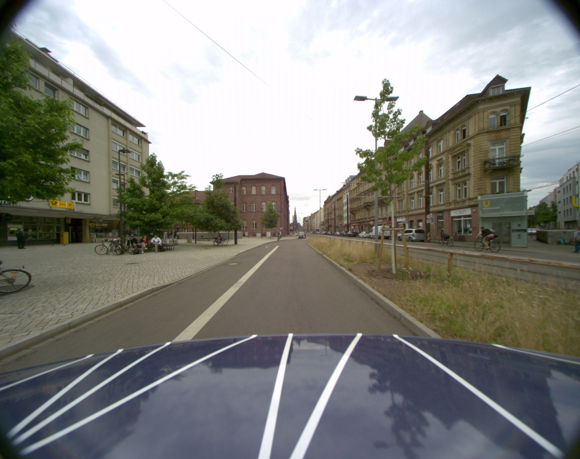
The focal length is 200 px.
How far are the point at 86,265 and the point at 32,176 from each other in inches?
288

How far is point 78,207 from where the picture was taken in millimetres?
24823

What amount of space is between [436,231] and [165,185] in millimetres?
33818

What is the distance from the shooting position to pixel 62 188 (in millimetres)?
6486

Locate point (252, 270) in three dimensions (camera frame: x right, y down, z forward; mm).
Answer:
(-1668, 1670, 8783)

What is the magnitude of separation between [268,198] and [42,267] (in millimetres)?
49850

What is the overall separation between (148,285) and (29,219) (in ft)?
101

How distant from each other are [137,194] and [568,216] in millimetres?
86122

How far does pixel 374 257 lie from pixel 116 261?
14083 mm

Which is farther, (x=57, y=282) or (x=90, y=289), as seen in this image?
(x=57, y=282)

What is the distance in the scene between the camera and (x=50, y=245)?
70.1 feet

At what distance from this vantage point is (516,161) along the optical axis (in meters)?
21.0

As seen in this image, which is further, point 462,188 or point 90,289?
point 462,188

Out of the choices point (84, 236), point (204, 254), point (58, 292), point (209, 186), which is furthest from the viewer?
point (84, 236)

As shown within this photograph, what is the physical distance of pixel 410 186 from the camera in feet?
117

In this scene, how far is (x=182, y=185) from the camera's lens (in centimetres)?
2357

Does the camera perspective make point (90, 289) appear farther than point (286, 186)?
No

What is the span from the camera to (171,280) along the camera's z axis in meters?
7.17

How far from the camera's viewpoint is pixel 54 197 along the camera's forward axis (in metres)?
6.06

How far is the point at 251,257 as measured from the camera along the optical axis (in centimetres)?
1331

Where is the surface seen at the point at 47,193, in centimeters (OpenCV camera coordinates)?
(-706, -109, 591)

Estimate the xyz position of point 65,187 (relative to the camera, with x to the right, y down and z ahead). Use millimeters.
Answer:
(-6907, -1347, 6240)

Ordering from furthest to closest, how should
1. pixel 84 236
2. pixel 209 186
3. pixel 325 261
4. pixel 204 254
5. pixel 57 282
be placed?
pixel 84 236, pixel 209 186, pixel 204 254, pixel 325 261, pixel 57 282
